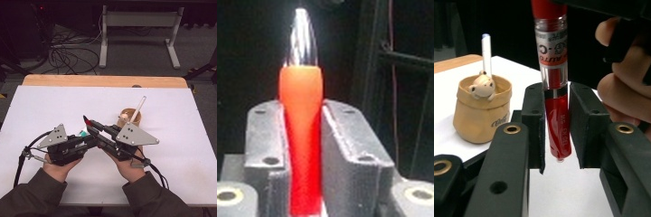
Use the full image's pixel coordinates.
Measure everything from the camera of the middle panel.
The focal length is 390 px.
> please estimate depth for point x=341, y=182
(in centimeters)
8
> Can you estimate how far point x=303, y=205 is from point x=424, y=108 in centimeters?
146
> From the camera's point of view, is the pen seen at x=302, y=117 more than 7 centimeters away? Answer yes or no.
Yes.
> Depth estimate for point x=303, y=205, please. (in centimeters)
10
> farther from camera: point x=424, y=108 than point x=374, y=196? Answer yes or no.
Yes.
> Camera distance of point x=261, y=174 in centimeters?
7
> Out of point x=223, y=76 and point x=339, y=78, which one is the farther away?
point x=339, y=78
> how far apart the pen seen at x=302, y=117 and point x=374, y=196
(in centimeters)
4
